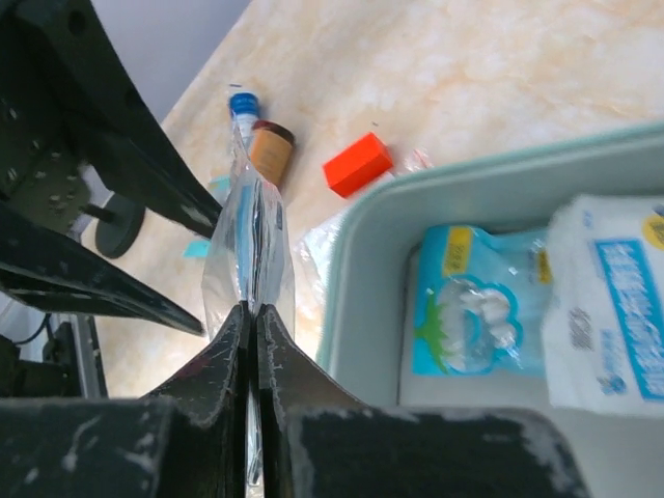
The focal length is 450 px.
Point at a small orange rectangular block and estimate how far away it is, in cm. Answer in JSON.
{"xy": [363, 161], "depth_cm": 35.3}
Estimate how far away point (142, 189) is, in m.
0.195
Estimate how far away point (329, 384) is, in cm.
8.1
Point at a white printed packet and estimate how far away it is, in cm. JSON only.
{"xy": [626, 243], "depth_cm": 20.1}
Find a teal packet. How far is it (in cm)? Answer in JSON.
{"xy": [482, 295], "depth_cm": 25.1}
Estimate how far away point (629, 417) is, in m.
0.213
